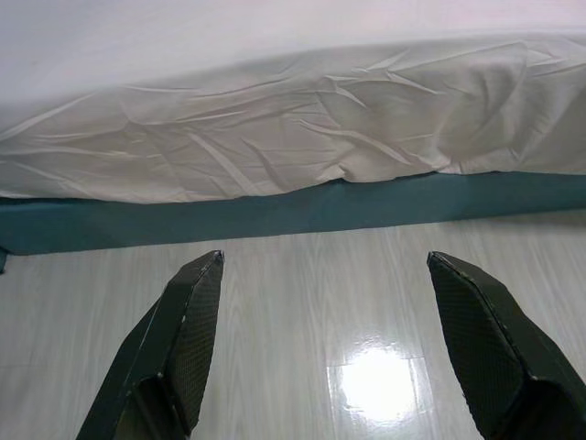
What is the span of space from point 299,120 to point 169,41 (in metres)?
0.196

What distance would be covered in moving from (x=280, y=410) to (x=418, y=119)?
543 millimetres

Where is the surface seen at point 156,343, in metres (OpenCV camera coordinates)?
(-0.027, 0.024, 0.071)

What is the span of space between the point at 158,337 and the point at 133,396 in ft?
0.038

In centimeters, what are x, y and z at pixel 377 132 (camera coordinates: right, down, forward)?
(11.4, -11.9, 52.5)

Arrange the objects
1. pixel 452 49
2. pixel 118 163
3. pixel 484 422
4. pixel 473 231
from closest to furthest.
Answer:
pixel 484 422
pixel 452 49
pixel 118 163
pixel 473 231

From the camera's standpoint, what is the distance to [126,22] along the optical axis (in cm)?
51.4

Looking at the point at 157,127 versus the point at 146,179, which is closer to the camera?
the point at 157,127

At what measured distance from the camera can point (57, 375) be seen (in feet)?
2.338

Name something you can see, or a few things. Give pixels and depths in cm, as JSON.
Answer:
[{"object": "pale wood-look floor", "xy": [302, 303], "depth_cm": 75.8}]

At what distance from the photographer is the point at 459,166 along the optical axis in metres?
0.624

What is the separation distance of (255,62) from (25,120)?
0.304 m

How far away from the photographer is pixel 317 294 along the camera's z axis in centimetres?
76.6

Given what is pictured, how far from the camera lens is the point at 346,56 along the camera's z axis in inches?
17.45

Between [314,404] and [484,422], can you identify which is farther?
[314,404]

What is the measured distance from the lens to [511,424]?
0.238 ft

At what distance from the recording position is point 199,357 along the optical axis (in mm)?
85

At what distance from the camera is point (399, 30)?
451 millimetres
